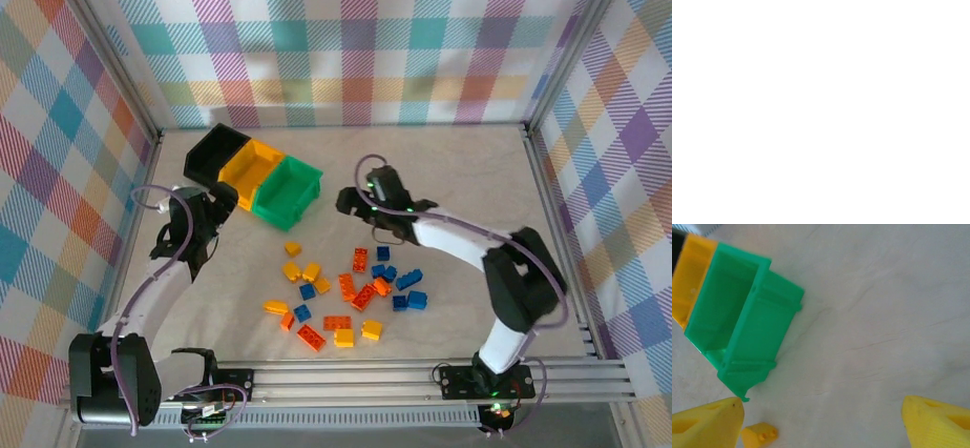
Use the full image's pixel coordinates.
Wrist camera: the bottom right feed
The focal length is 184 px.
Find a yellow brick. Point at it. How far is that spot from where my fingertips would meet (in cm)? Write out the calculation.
Where the fingertips would meet: pixel (821, 405), depth: about 9.3 cm
Yellow brick: pixel (761, 434), depth: about 22.8 cm
Forward = object depth - fingertip depth = 22.8 - 9.3 = 13.5 cm
Right of the fingertips: about -7.4 cm
Down from the fingertips: about 8.8 cm
Total distance = sqrt(forward^2 + right^2 + down^2) = sqrt(13.5^2 + (-7.4)^2 + 8.8^2) = 17.7 cm
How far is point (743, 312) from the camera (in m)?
0.197
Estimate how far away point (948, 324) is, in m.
0.157
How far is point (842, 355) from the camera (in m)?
0.209
